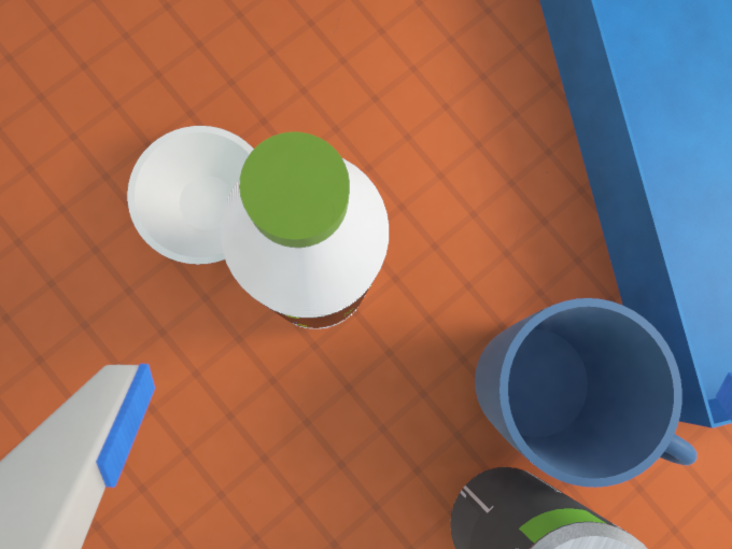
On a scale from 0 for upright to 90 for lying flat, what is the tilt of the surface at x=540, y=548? About 44°
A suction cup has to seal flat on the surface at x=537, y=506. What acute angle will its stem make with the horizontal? About 0°
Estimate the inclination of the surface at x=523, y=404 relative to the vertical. About 90°
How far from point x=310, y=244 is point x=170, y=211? About 0.206 m
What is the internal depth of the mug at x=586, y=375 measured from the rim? About 0.077 m
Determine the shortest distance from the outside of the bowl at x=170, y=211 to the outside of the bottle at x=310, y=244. About 0.008 m
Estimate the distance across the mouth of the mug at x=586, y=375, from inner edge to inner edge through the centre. About 0.080 m
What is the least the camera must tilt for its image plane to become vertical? About 82°
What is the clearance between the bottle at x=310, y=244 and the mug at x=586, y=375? About 0.071 m
